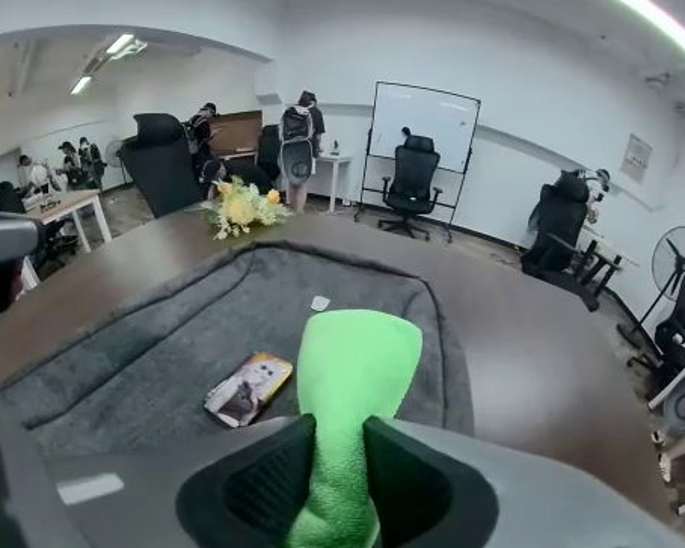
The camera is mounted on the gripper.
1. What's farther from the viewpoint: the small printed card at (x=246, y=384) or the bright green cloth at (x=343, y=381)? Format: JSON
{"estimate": "small printed card"}
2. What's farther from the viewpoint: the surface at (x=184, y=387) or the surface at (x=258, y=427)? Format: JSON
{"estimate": "surface at (x=184, y=387)"}
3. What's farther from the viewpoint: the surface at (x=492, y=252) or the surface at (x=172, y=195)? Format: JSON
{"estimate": "surface at (x=492, y=252)"}
